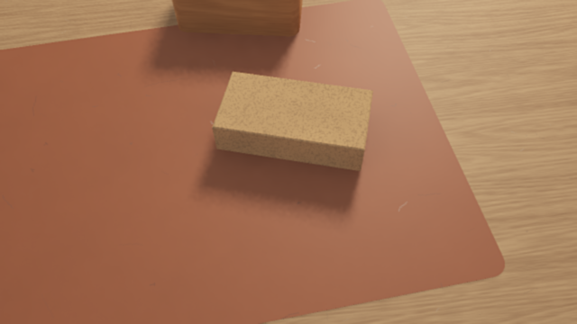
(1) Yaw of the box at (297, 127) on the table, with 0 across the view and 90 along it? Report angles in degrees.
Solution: 11°.
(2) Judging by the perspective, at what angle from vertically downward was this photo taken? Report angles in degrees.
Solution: 34°.
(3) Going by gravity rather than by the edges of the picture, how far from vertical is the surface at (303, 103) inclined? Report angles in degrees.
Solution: 90°.
